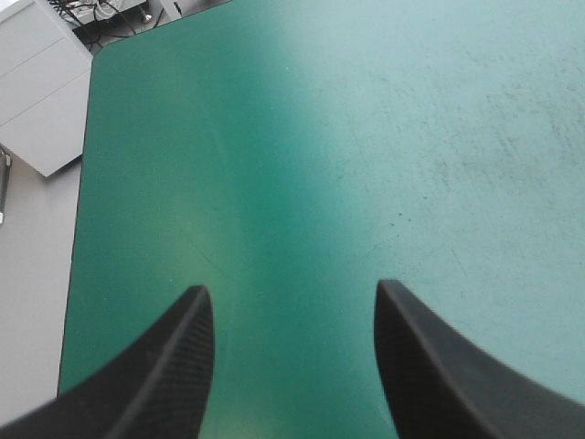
### Could you tell me how far apart pixel 575,202 and pixel 26,28 really are? I need it in m.
1.800 m.

### Could you tell me how far apart pixel 447,320 and pixel 518,303 really are? I need it in m.
0.059 m.

### Could you tell me how far apart pixel 436,110 and pixel 230,47 really are? I need it in m.
0.314 m.

### Less than 3 m from the camera: is that where pixel 48,36 is? (yes/no)
Yes.

